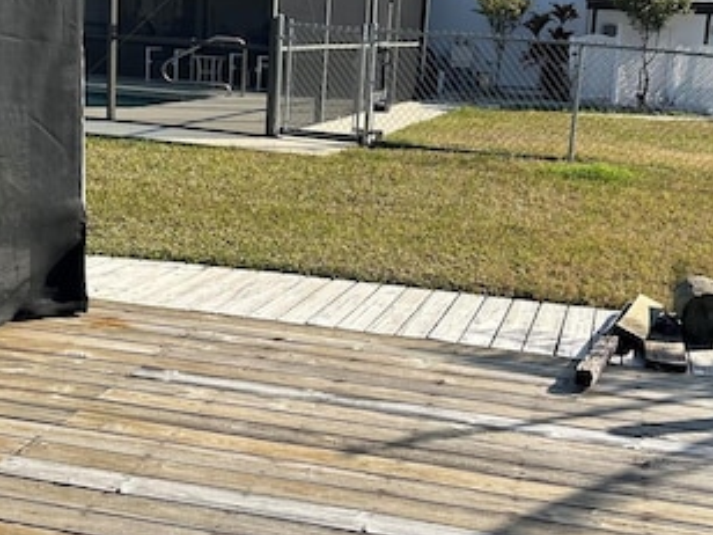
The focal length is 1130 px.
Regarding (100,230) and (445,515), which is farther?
(100,230)

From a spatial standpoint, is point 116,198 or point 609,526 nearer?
point 609,526

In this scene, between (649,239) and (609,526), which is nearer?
(609,526)

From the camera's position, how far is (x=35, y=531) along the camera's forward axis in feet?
9.72

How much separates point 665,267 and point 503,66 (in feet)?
54.9

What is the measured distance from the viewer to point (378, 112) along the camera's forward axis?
17.9 m

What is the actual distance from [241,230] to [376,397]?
3.49 meters

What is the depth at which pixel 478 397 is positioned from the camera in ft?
14.1

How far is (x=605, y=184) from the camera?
1069cm

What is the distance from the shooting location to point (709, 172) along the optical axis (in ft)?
39.3

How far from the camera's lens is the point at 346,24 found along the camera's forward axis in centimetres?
1633

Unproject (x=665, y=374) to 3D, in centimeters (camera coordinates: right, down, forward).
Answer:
(129, 45, 479)

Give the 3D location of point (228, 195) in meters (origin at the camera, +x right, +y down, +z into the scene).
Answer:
(-1.02, -0.57, 8.99)

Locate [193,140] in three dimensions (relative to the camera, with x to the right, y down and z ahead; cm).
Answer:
(-183, -143, 1268)

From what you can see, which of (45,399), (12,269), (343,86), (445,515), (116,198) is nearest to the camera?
(445,515)

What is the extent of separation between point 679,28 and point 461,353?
2006 cm

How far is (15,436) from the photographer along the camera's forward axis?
3.61 metres

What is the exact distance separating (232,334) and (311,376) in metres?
0.67

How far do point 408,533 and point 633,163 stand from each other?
991 cm

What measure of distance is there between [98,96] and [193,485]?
627 inches

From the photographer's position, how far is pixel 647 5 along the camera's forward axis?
21.5 metres

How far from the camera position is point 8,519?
9.89 ft

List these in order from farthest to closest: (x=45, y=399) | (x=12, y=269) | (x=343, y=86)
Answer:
1. (x=343, y=86)
2. (x=12, y=269)
3. (x=45, y=399)
